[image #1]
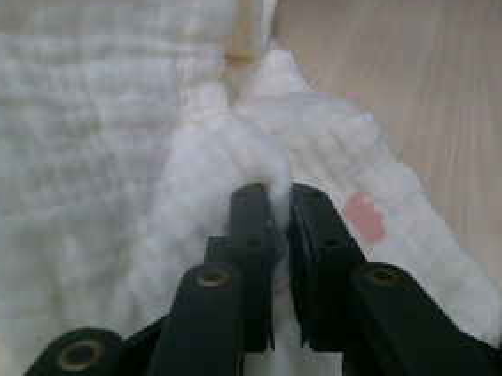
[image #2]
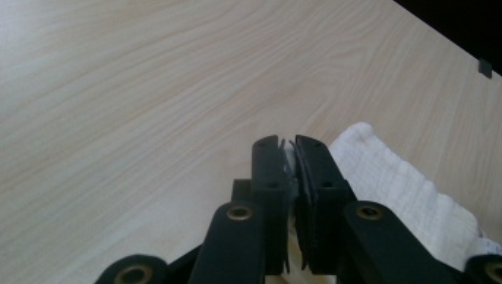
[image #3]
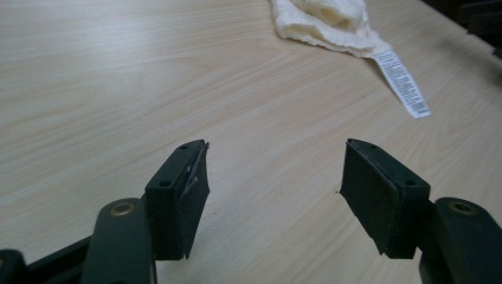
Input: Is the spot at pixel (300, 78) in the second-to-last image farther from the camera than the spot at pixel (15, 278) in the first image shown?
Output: Yes.
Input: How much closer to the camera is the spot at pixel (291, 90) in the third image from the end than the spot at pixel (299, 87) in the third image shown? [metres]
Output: 0.098 m.
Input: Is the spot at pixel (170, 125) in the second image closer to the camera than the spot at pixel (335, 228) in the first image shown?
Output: No.
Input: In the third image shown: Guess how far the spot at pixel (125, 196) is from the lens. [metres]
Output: Approximately 0.137 m.
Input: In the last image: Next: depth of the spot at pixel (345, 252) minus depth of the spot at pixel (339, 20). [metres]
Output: Approximately -0.142 m.
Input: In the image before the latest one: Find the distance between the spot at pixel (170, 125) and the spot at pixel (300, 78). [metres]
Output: Approximately 0.141 m.
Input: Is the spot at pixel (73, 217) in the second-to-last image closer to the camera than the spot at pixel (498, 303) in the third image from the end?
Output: No.
